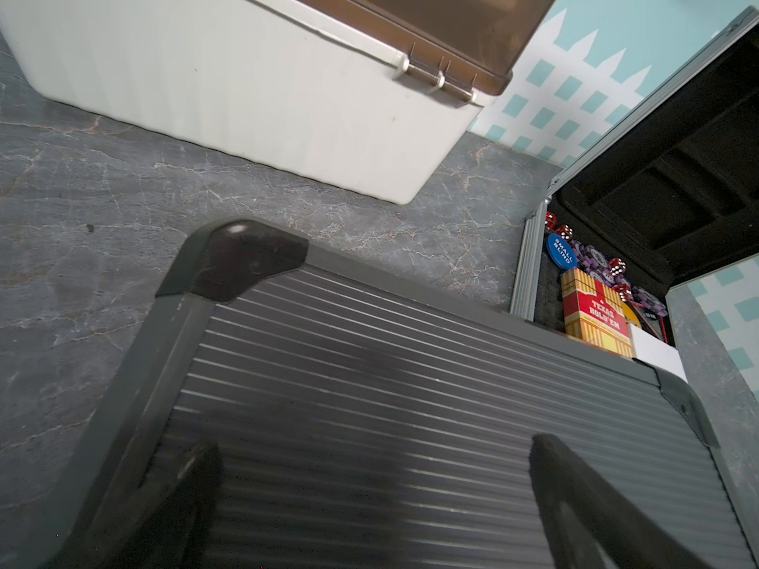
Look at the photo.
**Question:** What advance is still needed to bring the fingertips level with the card box at column 594, row 315?
**Answer:** Around 20.8 centimetres.

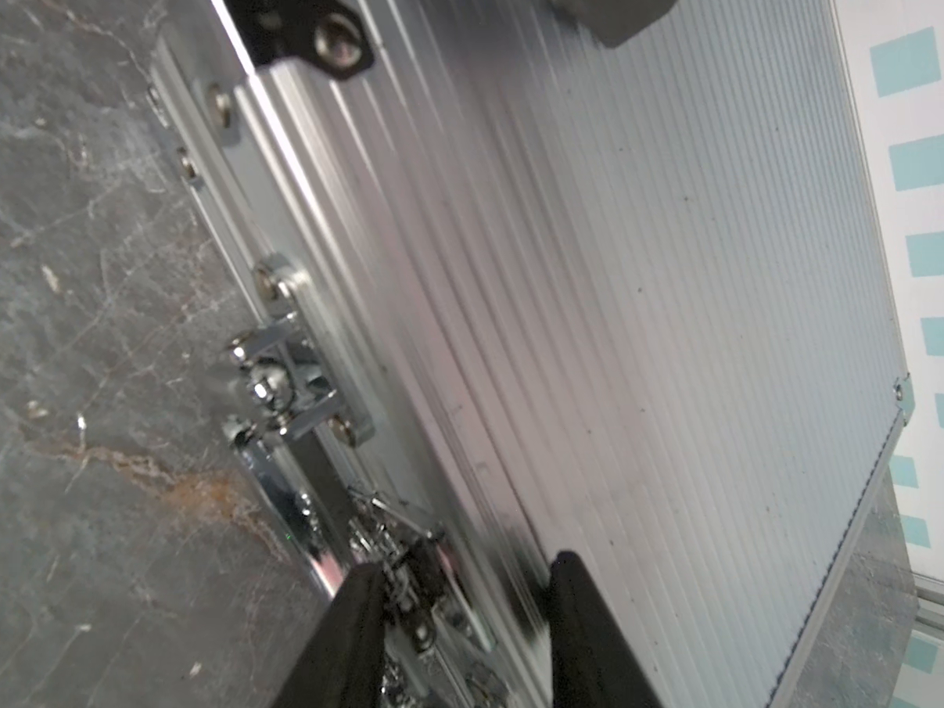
**Question:** What advance is still needed to bring the fingertips level with the lid at column 655, row 256?
**Answer:** Around 5.4 centimetres.

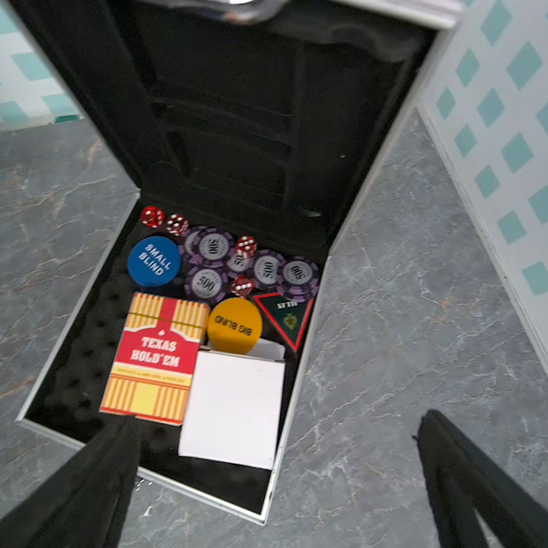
**Question:** What advance is still needed to bring the fingertips level with the silver case at column 199, row 494?
**Answer:** Around 7.2 centimetres.

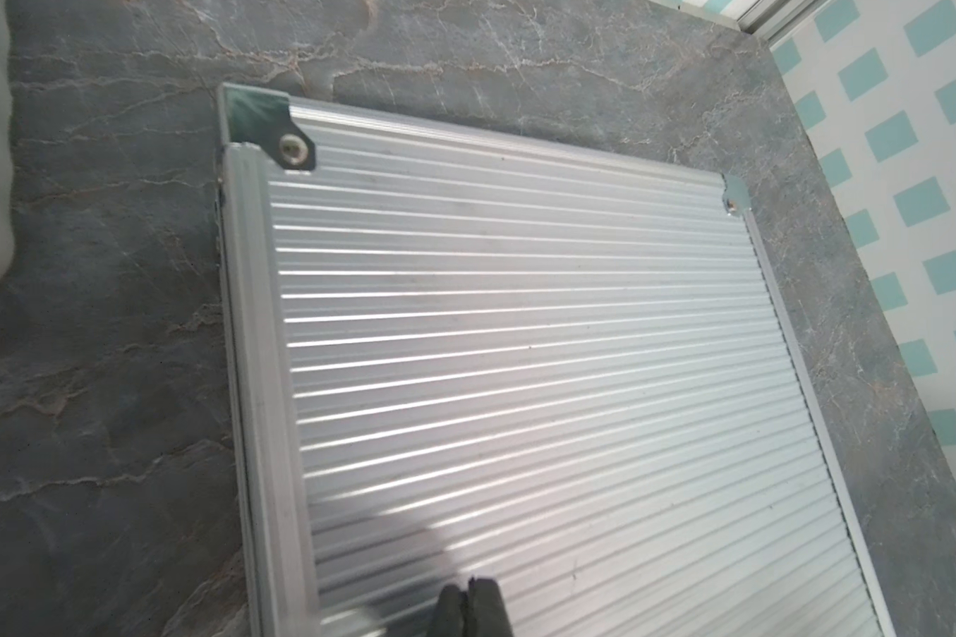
**Question:** What advance is still needed to bring the fingertips level with the silver poker set case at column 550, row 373?
**Answer:** Around 5.0 centimetres.

